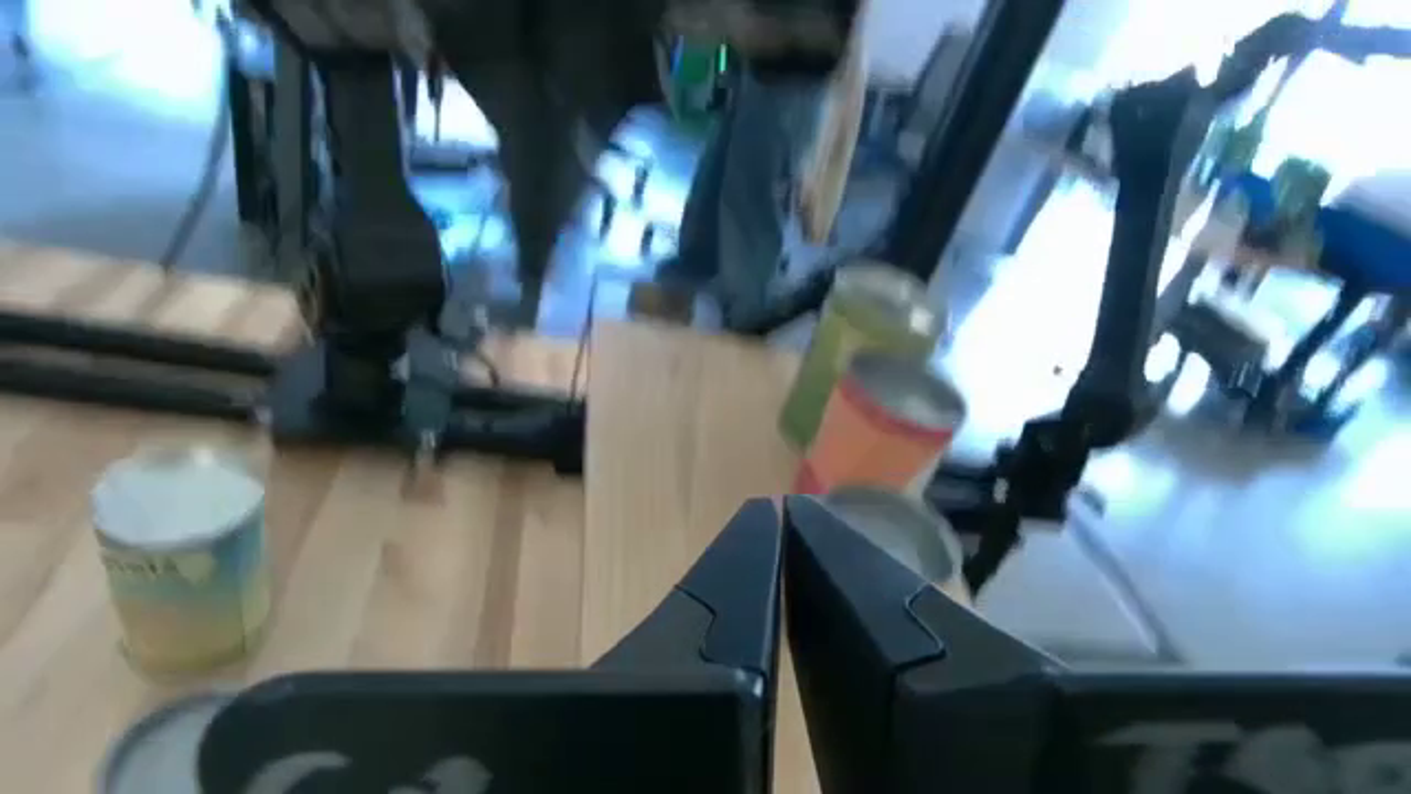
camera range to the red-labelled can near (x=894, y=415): 31.6 centimetres.
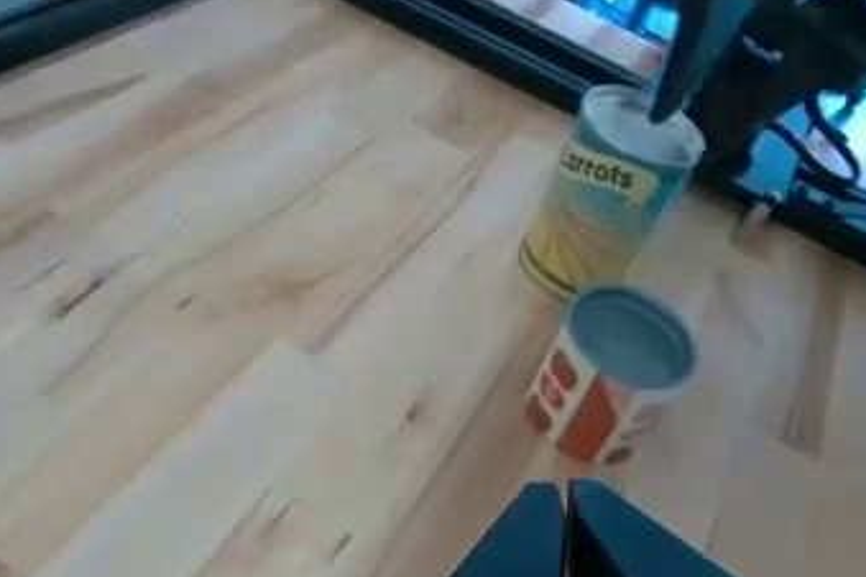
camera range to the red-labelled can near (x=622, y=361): 36.0 centimetres.
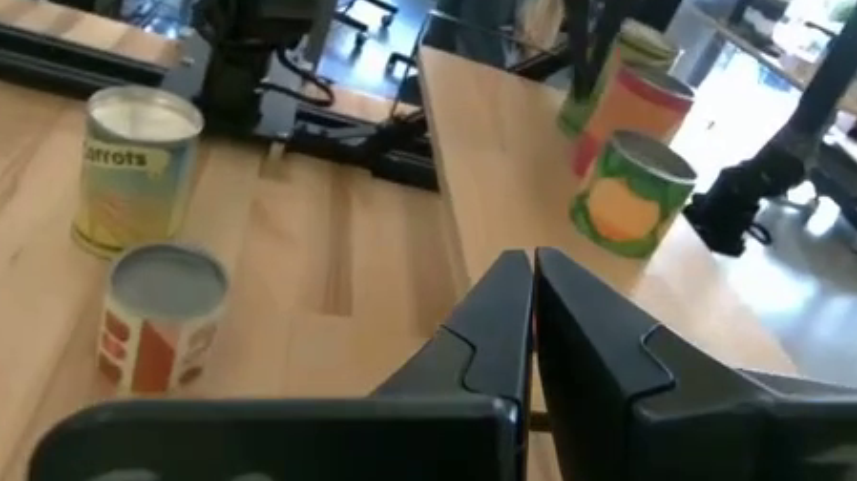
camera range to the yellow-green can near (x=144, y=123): 38.9 centimetres.
